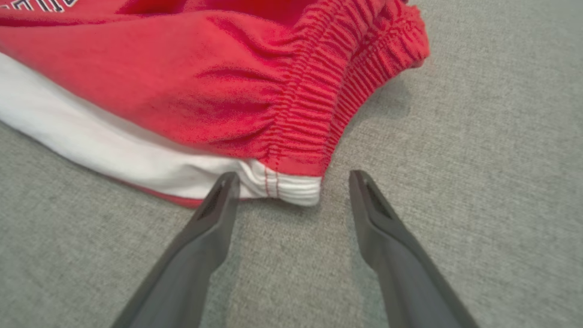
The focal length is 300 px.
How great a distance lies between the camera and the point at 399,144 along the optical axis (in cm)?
13.1

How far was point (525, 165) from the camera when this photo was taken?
12.5 cm

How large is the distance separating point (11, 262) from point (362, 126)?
0.510 ft

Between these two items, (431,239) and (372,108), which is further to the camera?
(372,108)

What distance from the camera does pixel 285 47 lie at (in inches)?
4.16

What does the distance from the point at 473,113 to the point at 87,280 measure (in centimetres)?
17.8

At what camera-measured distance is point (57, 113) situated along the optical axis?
134 mm

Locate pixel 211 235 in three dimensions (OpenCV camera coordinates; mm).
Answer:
(-22, 20, 82)

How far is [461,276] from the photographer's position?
0.10 metres

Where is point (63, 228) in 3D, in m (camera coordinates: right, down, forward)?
(-0.092, 0.026, 0.115)

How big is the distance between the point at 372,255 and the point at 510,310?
52mm

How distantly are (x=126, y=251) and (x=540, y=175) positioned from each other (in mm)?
169

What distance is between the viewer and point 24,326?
0.318 feet

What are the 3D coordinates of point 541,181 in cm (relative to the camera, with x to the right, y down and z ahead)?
(10.2, 0.7, 12.1)

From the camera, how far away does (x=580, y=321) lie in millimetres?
94

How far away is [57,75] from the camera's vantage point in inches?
5.24

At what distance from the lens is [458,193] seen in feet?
0.38

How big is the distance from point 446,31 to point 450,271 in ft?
0.50

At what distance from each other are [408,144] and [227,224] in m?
0.09

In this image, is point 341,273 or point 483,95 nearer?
point 341,273

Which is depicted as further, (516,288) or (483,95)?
(483,95)
